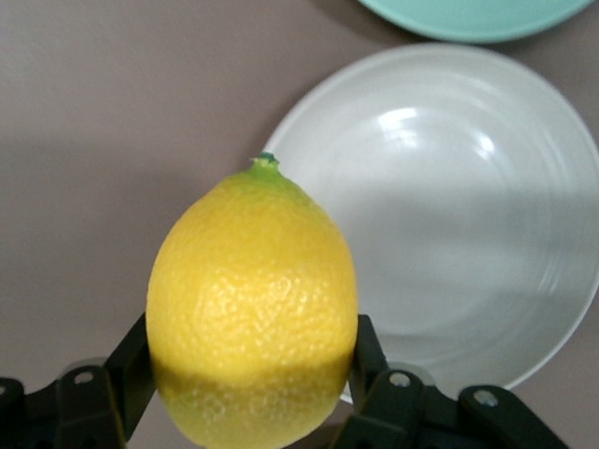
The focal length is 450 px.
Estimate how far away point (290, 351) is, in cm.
11.8
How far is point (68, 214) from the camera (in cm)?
24.1
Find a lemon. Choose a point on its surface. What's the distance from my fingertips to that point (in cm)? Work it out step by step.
Where the fingertips would meet: pixel (255, 346), depth: about 16.4 cm
Lemon: pixel (250, 314), depth: about 11.6 cm
Forward = object depth - fingertip depth = 11.6 - 16.4 = -4.8 cm
Right of the fingertips: about 0.2 cm
Down from the fingertips: about -2.7 cm
Straight-line distance = sqrt(forward^2 + right^2 + down^2) = sqrt((-4.8)^2 + 0.2^2 + (-2.7)^2) = 5.5 cm
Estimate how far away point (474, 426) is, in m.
0.100
